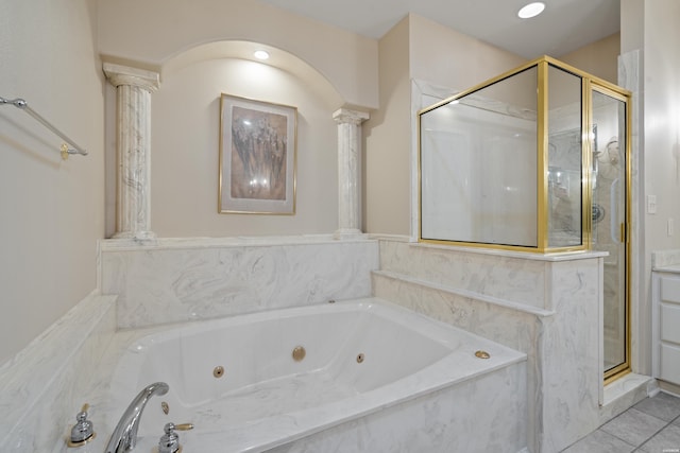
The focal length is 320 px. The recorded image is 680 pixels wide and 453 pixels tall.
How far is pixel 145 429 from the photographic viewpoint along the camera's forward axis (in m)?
1.17

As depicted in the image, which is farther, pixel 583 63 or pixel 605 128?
pixel 583 63

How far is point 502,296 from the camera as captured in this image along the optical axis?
5.58 feet

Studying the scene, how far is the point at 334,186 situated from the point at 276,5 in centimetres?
136

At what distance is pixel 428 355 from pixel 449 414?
0.49m

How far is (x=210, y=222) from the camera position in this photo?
90.8 inches

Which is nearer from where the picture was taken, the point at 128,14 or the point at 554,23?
the point at 128,14

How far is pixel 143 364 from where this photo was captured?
1.50 m

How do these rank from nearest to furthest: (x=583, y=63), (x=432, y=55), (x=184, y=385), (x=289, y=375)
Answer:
(x=184, y=385), (x=289, y=375), (x=432, y=55), (x=583, y=63)

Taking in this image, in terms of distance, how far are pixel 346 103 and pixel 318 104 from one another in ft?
0.98

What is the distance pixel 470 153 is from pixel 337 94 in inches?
44.3

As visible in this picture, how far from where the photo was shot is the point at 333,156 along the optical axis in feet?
9.11

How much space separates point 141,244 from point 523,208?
2221mm

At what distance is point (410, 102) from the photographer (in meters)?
2.34

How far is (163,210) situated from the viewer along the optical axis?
84.7 inches

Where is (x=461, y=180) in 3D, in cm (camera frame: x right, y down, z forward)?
(93, -35, 246)

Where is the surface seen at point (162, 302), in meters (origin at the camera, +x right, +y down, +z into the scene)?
(-1.05, 0.45, 1.89)

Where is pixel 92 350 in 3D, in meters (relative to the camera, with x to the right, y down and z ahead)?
(-0.98, 0.50, 1.28)

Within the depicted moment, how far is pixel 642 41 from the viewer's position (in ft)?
6.63

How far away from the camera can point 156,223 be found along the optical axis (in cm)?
213

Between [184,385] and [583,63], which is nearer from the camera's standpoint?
[184,385]

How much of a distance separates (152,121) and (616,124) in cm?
298

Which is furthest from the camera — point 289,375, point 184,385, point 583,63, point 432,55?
point 583,63
